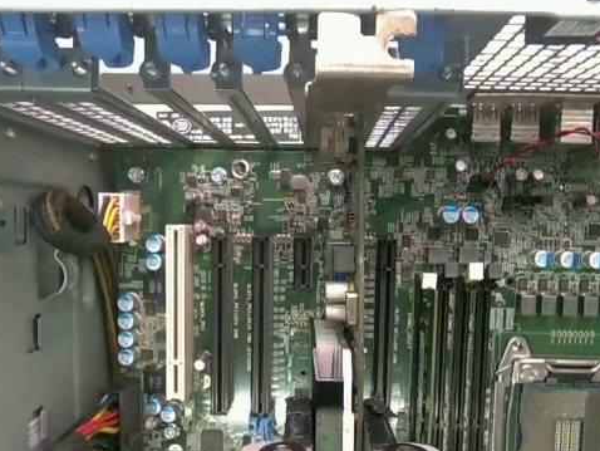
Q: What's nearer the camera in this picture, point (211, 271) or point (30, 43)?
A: point (30, 43)
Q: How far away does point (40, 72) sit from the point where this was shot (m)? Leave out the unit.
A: 0.141
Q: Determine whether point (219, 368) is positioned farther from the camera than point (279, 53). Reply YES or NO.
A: YES
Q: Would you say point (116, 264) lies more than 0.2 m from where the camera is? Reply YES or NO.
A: YES
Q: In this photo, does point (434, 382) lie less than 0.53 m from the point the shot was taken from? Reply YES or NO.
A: YES
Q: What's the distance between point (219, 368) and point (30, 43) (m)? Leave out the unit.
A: 0.169
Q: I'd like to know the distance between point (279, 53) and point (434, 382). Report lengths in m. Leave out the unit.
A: 0.181
